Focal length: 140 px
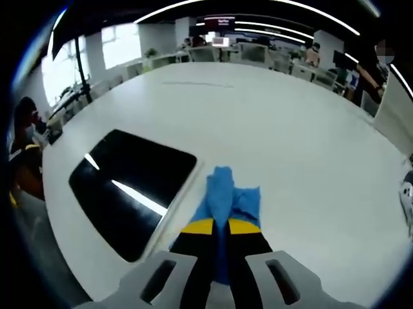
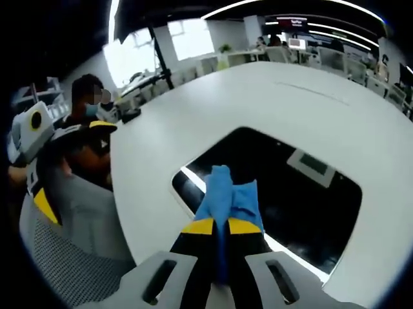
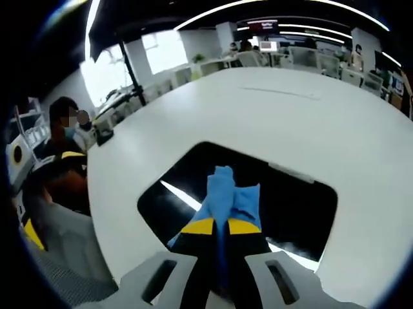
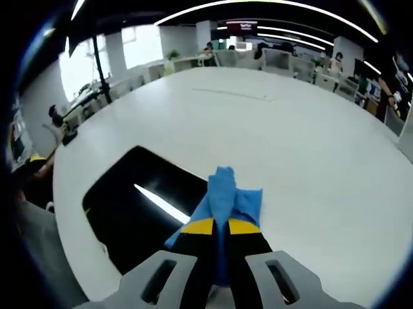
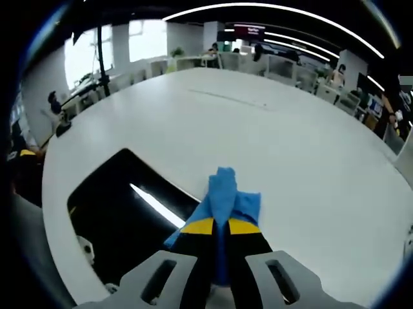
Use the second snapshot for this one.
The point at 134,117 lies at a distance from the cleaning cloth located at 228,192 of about 20.7 in.
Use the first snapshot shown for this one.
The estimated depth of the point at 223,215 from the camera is 4.1 in.
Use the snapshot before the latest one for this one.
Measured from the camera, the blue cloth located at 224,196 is 4.6 in away.
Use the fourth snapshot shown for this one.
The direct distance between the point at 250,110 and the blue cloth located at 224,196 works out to 10.1 in.
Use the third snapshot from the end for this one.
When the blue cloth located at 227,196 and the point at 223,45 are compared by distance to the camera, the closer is the blue cloth located at 227,196.
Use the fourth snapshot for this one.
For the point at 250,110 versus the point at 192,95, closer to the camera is the point at 250,110.
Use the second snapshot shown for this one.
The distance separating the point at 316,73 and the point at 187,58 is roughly 177.8 in.
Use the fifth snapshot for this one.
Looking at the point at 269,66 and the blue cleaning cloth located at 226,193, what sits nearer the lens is the blue cleaning cloth located at 226,193.
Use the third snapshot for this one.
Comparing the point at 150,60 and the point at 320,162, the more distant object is the point at 150,60.
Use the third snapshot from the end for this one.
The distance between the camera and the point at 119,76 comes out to 109.3 in.
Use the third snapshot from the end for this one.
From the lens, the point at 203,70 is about 125.4 in away.
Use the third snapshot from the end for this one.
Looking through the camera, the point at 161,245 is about 4.9 in away.
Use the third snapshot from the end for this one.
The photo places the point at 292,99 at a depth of 12.6 in.
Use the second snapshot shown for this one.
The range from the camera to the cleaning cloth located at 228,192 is 4.7 in.
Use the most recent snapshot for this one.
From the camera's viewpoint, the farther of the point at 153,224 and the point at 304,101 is the point at 304,101.
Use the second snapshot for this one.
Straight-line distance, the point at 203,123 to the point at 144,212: 8.2 in.
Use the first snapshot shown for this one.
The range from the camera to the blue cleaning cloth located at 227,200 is 4.4 in.
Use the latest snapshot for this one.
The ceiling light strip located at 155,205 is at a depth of 5.5 in.
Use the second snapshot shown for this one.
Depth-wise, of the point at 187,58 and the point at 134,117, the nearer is the point at 134,117.
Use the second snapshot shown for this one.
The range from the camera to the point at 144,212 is 6.4 in.
